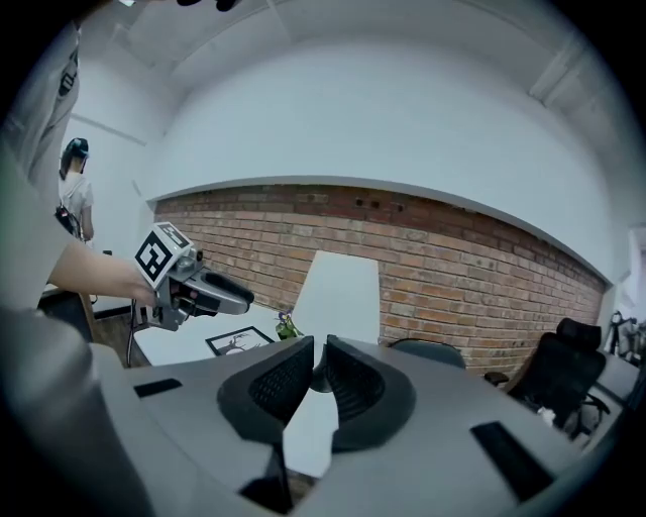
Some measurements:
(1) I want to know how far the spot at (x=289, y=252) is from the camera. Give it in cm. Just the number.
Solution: 77.7
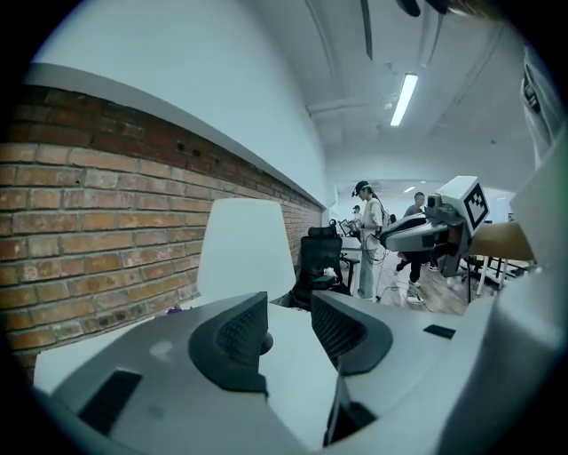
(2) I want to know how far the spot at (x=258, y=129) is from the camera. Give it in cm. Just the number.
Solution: 64.5
